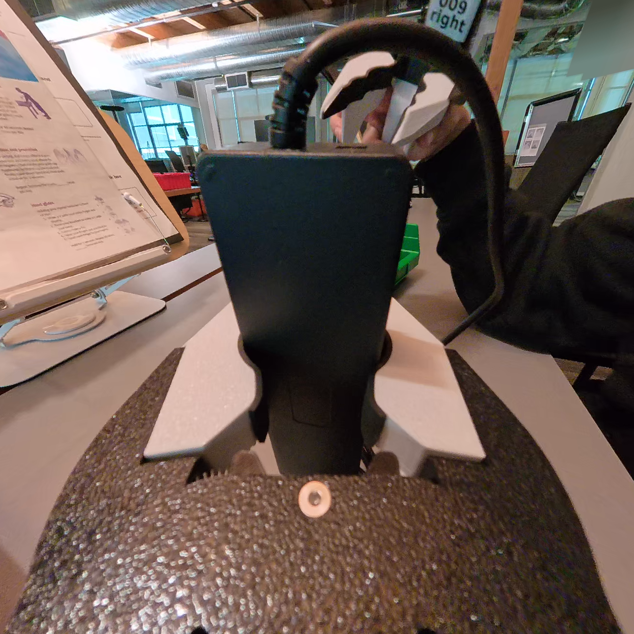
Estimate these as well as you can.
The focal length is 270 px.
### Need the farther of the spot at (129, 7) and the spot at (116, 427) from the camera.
The spot at (129, 7)

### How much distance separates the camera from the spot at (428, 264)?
61.3 cm

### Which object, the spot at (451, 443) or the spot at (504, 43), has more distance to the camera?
The spot at (504, 43)

